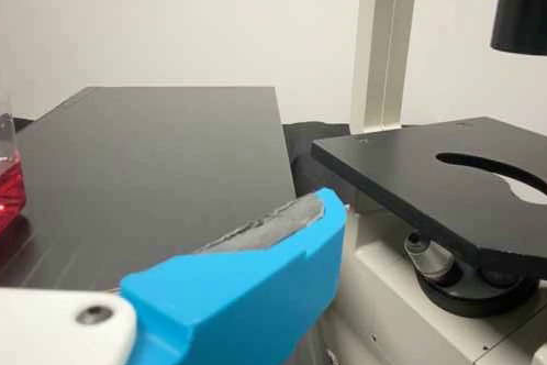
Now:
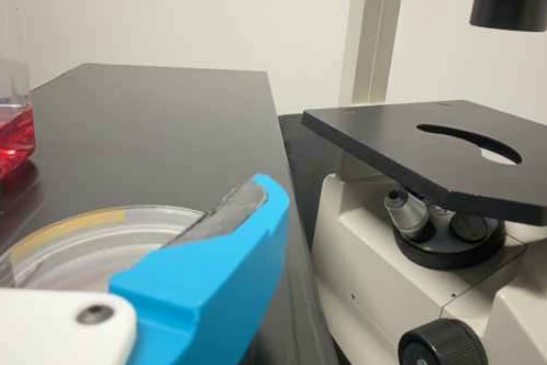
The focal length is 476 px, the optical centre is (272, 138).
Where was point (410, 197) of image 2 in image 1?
[432, 243]
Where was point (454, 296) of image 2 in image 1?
[486, 349]
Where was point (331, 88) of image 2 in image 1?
[340, 96]
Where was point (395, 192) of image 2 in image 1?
[416, 236]
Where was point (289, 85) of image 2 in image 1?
[299, 92]
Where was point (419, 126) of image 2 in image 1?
[438, 156]
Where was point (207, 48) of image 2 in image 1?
[213, 59]
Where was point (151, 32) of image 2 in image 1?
[156, 45]
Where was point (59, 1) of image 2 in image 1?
[63, 19]
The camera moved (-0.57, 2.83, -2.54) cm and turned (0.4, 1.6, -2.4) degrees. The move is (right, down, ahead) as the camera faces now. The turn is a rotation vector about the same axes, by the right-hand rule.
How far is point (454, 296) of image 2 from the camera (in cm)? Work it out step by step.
Same point in image 1: (486, 349)
Lens distortion: small
With the camera's turn undone = (486, 349) rotated by (-0.4, -1.6, 2.4) degrees = (462, 359)
Disparity in y = 359 − 296 = 63 px
Pixels from centre = 359 − 138 = 221 px
Depth = (focal length × move down − pixels from centre × move ahead) ÷ disparity = (476 × 2.83 − 221 × (-2.54)) ÷ 63 = (1347.08 − (-561.34)) ÷ 63 = 1908.42 ÷ 63 = 30.3 cm
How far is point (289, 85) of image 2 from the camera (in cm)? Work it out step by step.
Same point in image 1: (299, 92)
Lens distortion: small
With the camera's turn undone = (299, 92) rotated by (-0.4, -1.6, 2.4) degrees = (288, 96)
Disparity in y = 96 − 85 = 11 px
Pixels from centre = 96 − 138 = -42 px
Depth = (focal length × move down − pixels from centre × move ahead) ÷ disparity = (476 × 2.83 − (-42) × (-2.54)) ÷ 11 = (1347.08 − 106.68) ÷ 11 = 1240.4 ÷ 11 = 112.8 cm
